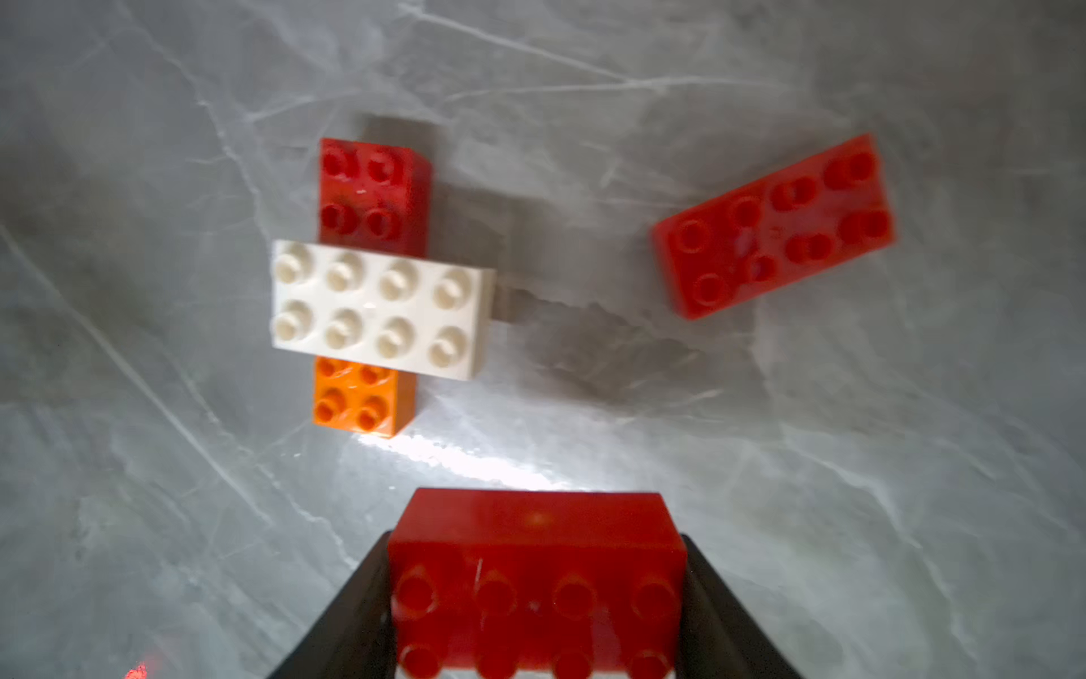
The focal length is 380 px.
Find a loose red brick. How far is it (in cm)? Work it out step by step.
Pixel: (776, 227)
Edge pixels: (756, 180), (796, 281)
Apparent size = √((796 − 756)² + (281 − 180)²) = 109 px
True size ≈ 3.1 cm
Depth = focal length × true size ÷ apparent size = 380 × 3.1 ÷ 109 = 10.8 cm
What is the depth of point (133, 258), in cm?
16.4
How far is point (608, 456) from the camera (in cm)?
15.5
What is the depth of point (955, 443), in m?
0.139
